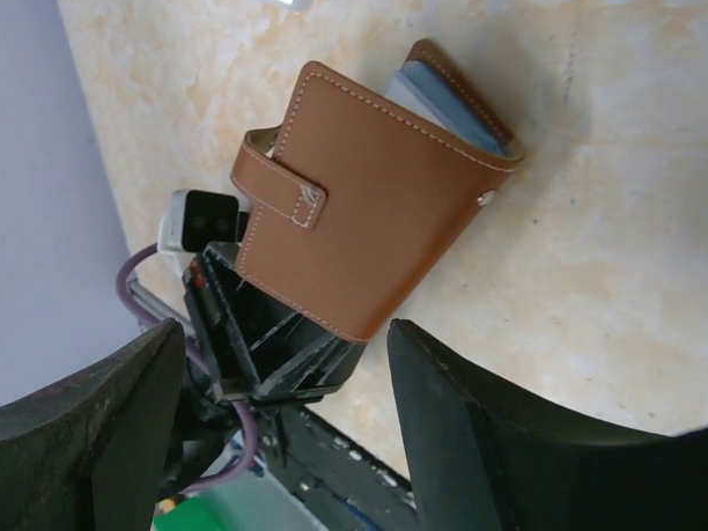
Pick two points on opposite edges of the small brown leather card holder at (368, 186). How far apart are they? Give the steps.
True span ≈ 12.5 cm
Opposite edges: (262, 290), (454, 66)
Span in the image = √((454 - 262)² + (290 - 66)²) = 295 px
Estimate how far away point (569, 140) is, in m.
0.167
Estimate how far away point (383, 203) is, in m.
0.187
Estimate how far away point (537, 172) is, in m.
0.180
